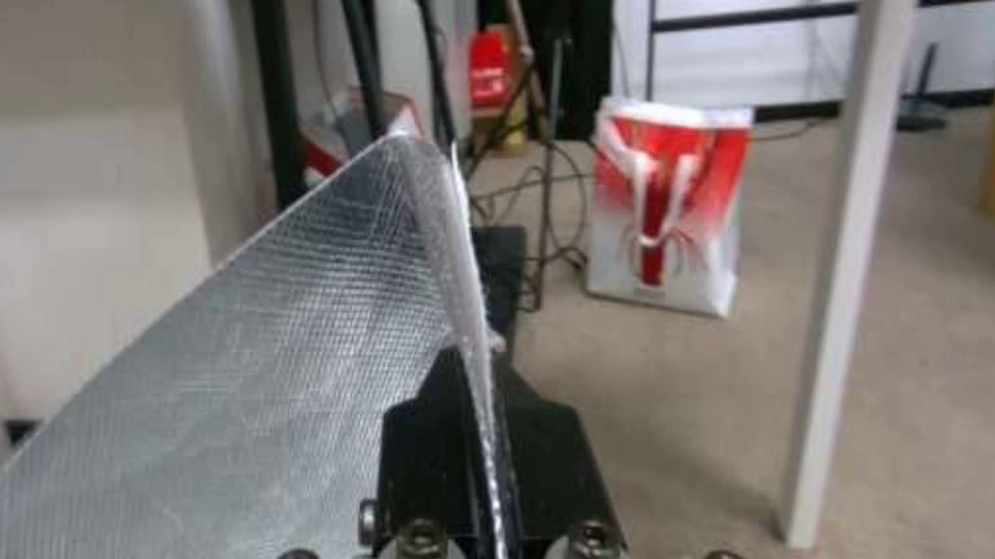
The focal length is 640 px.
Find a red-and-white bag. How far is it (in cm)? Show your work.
Position in the image: (664, 223)
Opposite edges: (594, 199), (738, 213)
Size in the image = √((738 − 594)² + (213 − 199)²) = 145 px
Real size ≈ 28.5 cm
Distance from the camera = focal length × real size / size in the image = 640 × 28.5 / 145 = 125.8 cm
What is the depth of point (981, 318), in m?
1.224
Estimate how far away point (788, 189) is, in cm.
194.0
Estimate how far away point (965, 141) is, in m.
2.138
